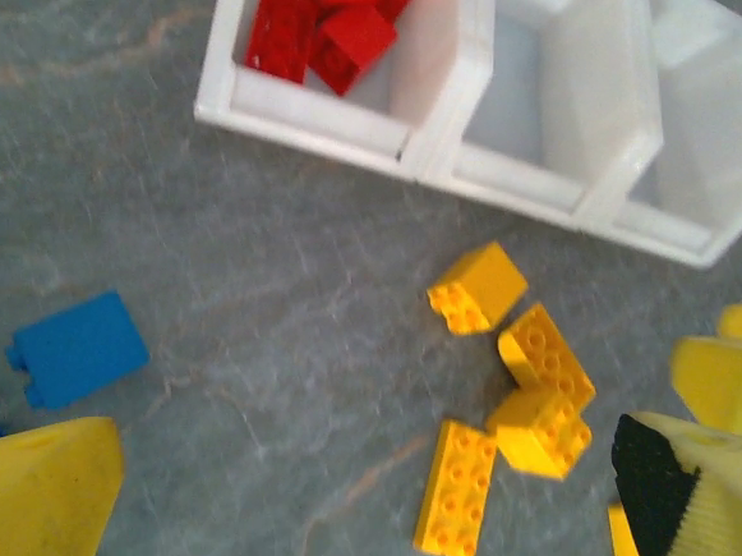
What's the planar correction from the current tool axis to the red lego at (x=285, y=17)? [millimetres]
Left by 44 mm and up by 70 mm

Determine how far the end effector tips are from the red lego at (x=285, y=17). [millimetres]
246 mm

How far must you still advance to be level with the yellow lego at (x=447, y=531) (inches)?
3.8 in

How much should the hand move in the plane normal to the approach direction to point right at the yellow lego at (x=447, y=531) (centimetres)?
Right by 4.2 cm and down by 16.1 cm

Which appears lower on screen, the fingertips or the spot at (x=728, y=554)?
The spot at (x=728, y=554)

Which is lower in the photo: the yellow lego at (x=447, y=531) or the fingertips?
The yellow lego at (x=447, y=531)

